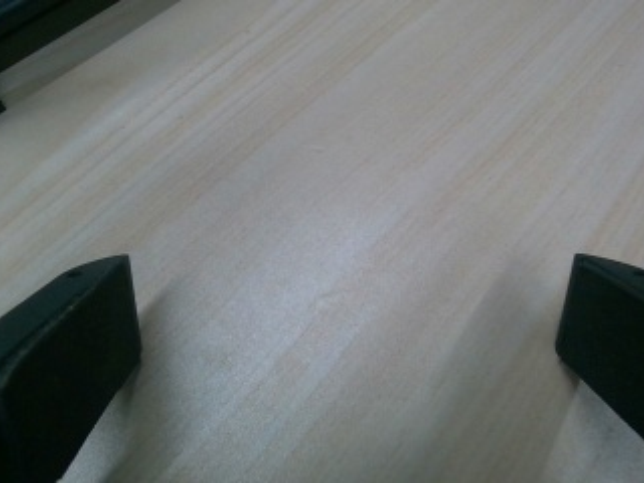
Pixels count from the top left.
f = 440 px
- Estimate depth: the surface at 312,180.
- 130 mm.
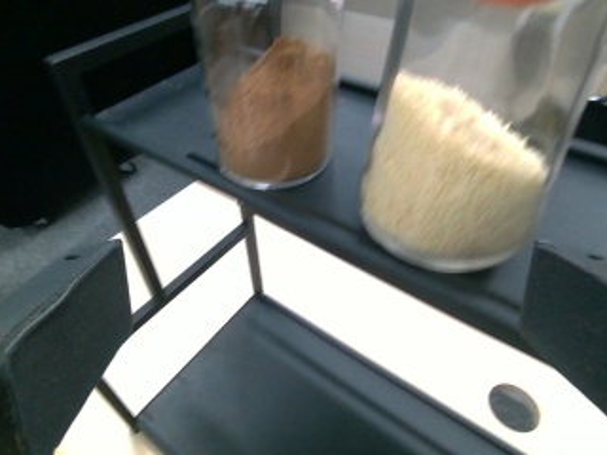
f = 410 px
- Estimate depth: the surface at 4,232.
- 1518 mm.
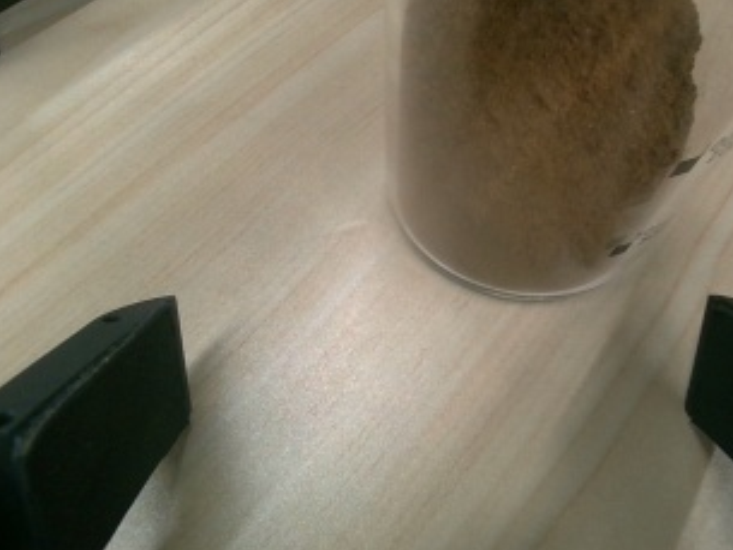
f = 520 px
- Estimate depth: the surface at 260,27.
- 164 mm.
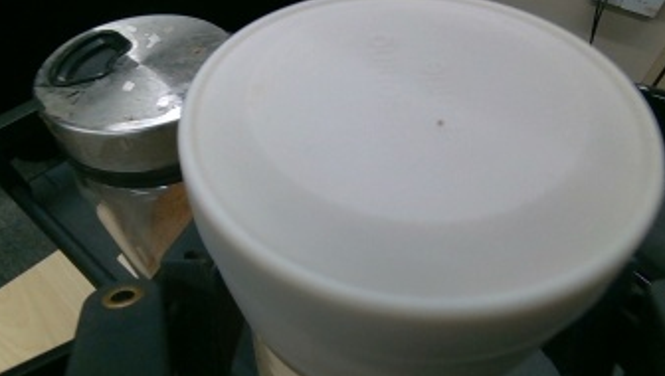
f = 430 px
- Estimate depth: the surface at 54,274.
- 533 mm.
